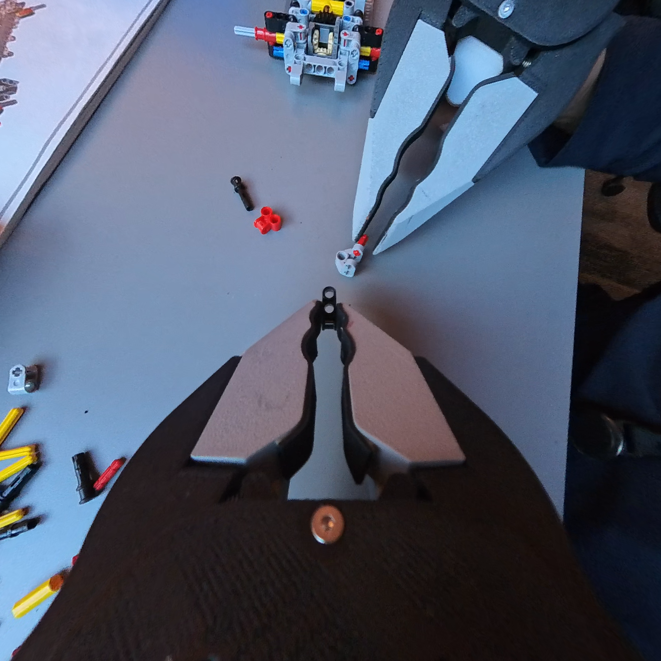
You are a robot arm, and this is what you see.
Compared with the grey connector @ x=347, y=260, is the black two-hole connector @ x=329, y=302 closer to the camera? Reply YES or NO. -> YES
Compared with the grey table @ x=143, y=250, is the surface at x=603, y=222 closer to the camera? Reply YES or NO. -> NO
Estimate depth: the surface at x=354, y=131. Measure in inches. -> 8 in
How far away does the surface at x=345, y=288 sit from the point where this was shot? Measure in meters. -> 0.18 m
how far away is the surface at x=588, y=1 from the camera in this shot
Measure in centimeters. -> 11 cm
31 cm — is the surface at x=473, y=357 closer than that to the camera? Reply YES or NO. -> YES
